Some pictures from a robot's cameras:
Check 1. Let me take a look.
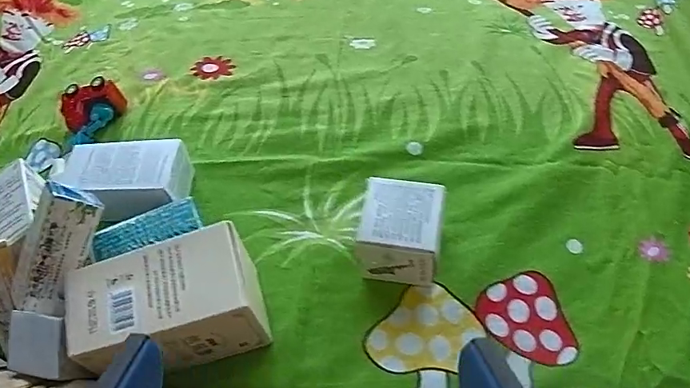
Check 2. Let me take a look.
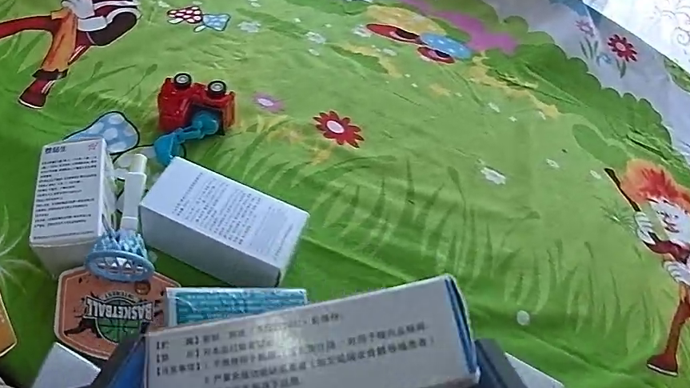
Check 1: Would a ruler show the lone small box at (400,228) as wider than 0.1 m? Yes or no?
no
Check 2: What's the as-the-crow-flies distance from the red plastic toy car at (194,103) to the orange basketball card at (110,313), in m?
0.152 m or so.
